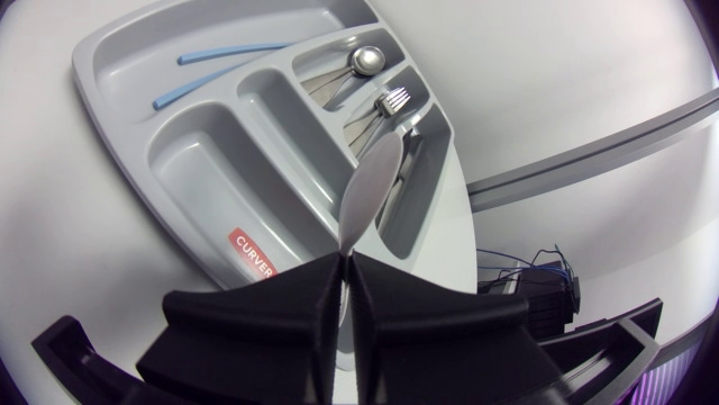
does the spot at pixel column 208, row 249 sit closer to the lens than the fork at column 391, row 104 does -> yes
